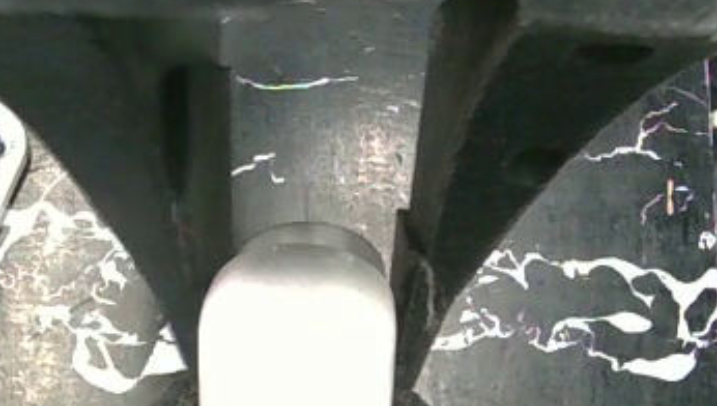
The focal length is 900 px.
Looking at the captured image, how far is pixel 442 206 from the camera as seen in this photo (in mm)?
126

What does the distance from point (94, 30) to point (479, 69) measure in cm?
4.0

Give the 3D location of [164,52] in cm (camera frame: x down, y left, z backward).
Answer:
(-1.8, 2.4, -11.2)

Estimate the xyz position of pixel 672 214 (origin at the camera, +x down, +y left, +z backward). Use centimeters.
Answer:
(0.5, -10.8, -31.7)

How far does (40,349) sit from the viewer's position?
25.8 centimetres

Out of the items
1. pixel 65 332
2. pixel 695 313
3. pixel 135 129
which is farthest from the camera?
pixel 695 313

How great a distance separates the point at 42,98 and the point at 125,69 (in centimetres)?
1.2

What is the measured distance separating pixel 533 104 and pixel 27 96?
0.058 metres

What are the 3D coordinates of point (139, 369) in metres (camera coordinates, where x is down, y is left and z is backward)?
(0.050, 0.066, -0.263)

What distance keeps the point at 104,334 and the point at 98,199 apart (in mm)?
146

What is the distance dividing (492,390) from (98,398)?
12.4 centimetres

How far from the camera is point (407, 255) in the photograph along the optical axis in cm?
14.5

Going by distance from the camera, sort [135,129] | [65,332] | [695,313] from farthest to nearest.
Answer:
[695,313] → [65,332] → [135,129]

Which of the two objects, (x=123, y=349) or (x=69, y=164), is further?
(x=123, y=349)

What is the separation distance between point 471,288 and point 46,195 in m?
0.137

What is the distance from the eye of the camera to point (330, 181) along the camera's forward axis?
29.2cm

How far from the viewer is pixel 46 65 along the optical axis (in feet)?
0.320

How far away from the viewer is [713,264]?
1.035 ft

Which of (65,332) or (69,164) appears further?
(65,332)

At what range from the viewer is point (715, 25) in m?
0.082

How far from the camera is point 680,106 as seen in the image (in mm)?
328

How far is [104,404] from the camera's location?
10.18 inches
